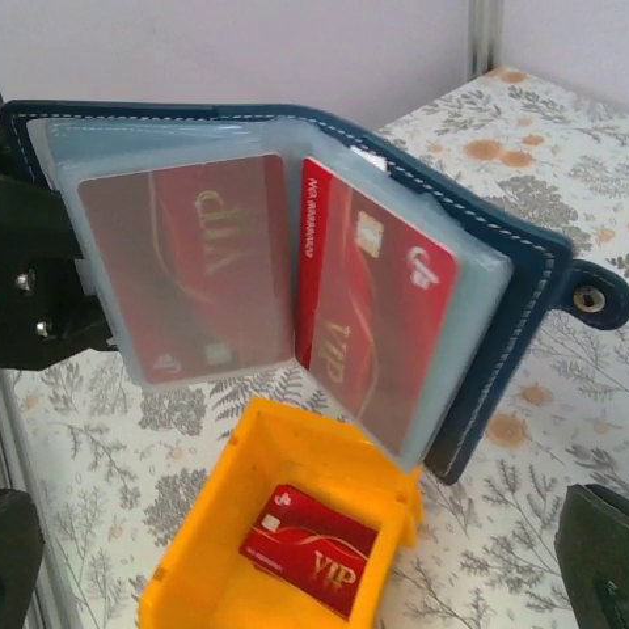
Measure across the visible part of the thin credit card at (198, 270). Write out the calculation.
True span: about 5.2 cm
Edges: (107, 284), (284, 258)
Apparent span = sqrt((284 - 107)^2 + (284 - 258)^2) = 179 px
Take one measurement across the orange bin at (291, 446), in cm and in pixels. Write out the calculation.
True span: about 11.9 cm
Edges: (195, 501), (381, 594)
Apparent span = sqrt((381 - 195)^2 + (594 - 501)^2) = 208 px
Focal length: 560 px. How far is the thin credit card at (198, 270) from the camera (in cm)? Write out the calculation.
Depth = focal length * true span / apparent span = 560 * 5.2 / 179 = 16.3 cm
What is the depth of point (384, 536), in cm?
30.3
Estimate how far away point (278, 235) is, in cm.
16.4
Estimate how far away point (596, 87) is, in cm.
64.3
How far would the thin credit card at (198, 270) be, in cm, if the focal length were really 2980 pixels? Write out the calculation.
Depth = focal length * true span / apparent span = 2980 * 5.2 / 179 = 86.6 cm
